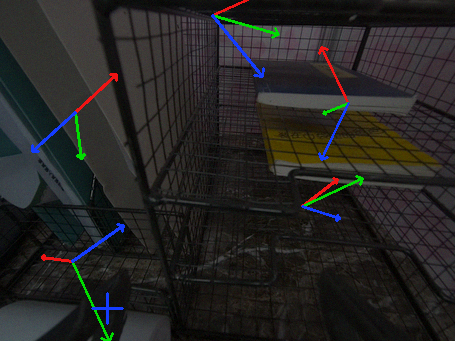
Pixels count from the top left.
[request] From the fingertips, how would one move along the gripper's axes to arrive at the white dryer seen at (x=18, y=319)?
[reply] Looks like 13.1 cm to the left, 4.4 cm down and 0.5 cm forward.
